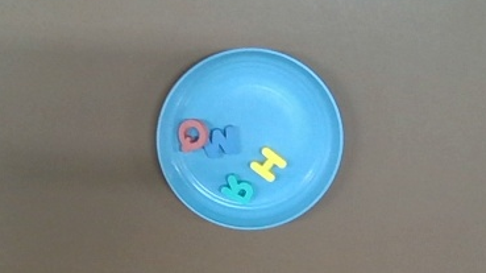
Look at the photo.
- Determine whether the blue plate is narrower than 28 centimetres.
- yes
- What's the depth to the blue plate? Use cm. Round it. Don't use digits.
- fifty-five centimetres
